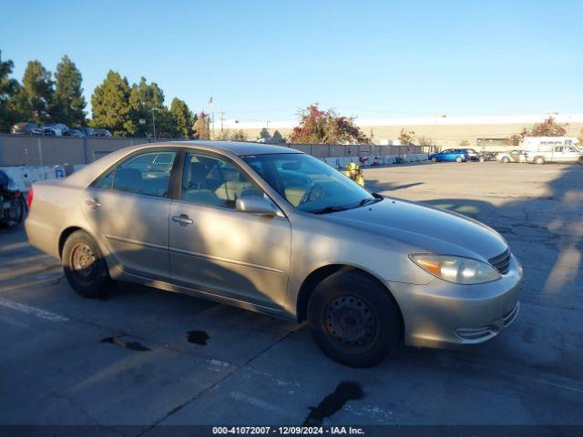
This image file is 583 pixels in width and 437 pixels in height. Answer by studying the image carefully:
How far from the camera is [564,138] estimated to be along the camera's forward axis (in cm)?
4253

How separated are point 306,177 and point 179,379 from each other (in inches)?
80.3

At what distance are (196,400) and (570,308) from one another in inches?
154

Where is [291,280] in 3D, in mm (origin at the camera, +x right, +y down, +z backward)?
(3, 473, -3477)

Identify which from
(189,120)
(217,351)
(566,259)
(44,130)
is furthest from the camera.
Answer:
(189,120)

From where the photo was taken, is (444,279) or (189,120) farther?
(189,120)

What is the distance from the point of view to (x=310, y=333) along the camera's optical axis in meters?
3.91

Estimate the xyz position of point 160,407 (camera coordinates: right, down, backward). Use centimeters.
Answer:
(-82, 119, -288)

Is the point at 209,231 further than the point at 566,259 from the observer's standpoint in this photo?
No

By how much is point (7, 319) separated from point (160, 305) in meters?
1.34

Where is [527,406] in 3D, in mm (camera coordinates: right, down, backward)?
(1522, 1211, -2951)

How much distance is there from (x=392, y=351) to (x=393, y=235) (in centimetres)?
92

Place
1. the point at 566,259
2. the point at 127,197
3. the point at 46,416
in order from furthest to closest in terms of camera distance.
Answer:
the point at 566,259 > the point at 127,197 > the point at 46,416

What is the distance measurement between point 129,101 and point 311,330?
56.6 meters

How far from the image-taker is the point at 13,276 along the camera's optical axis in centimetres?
546

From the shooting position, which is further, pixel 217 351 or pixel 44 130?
pixel 44 130

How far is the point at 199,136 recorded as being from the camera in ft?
228

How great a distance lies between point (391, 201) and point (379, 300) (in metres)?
1.56

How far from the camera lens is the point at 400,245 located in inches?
125

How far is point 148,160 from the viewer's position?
14.5 feet

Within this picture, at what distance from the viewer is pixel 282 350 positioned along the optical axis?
12.0 ft

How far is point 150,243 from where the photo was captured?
415 cm

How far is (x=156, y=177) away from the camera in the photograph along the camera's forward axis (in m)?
4.30
